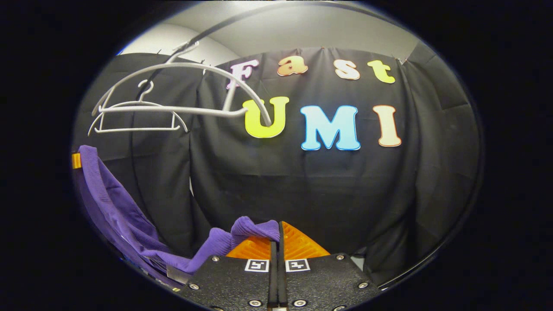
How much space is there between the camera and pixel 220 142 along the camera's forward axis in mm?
957

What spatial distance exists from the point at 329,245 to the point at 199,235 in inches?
43.17

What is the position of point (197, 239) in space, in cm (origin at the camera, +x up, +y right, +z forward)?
(-82.3, -72.2, 89.2)

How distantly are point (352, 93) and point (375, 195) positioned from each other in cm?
75.0

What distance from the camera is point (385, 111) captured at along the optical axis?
2.071 ft

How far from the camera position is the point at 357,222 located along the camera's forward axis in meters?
0.75

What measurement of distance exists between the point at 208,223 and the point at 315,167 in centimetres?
104.4

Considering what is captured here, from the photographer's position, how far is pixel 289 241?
0.10 m

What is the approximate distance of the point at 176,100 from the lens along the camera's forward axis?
2.748 feet

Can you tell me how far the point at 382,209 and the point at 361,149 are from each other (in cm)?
50.8

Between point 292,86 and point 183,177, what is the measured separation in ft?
3.69

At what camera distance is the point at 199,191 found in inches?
39.49

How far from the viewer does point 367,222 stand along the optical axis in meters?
0.73

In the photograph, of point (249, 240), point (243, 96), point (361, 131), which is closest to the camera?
point (249, 240)

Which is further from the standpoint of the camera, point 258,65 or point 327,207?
point 258,65

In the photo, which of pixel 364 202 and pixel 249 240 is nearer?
pixel 249 240

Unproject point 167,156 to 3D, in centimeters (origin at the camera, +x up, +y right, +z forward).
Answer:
(2.1, -83.0, 80.7)

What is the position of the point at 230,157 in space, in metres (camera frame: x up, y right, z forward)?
(0.009, -0.328, 0.926)

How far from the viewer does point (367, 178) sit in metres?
0.70

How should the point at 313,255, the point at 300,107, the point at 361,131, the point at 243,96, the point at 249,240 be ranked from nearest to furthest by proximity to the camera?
the point at 313,255
the point at 249,240
the point at 361,131
the point at 300,107
the point at 243,96

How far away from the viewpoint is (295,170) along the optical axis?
82.6 centimetres

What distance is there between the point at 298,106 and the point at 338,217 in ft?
2.82

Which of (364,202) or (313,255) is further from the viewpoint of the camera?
(364,202)
